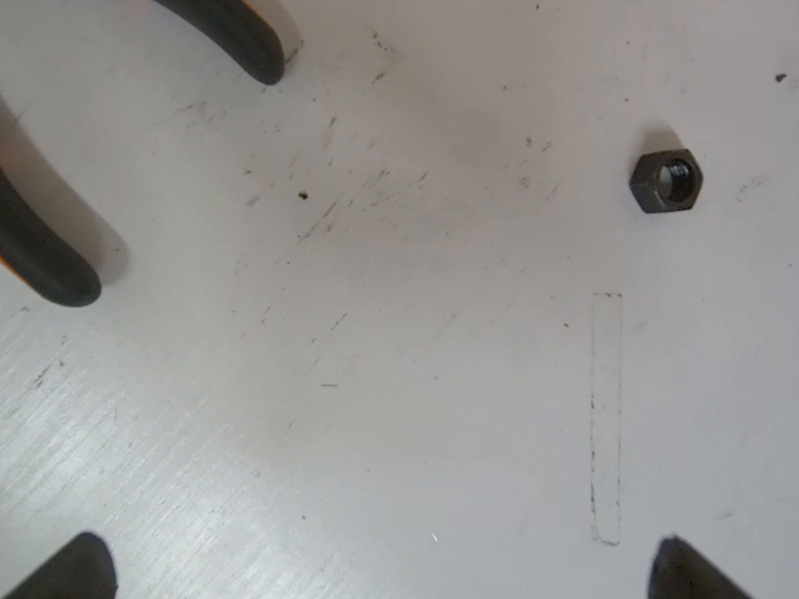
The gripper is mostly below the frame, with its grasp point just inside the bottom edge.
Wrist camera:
Give the two-axis move, ignoring depth, that centers the gripper on the black nut. Reply in plain English.
Answer: The alignment correction needed for the black nut in the gripper's own frame is 10.7 cm right and 2.5 cm up.
Would the hand remain short of the black nut following a 30 cm forward move along its axis?
Answer: no
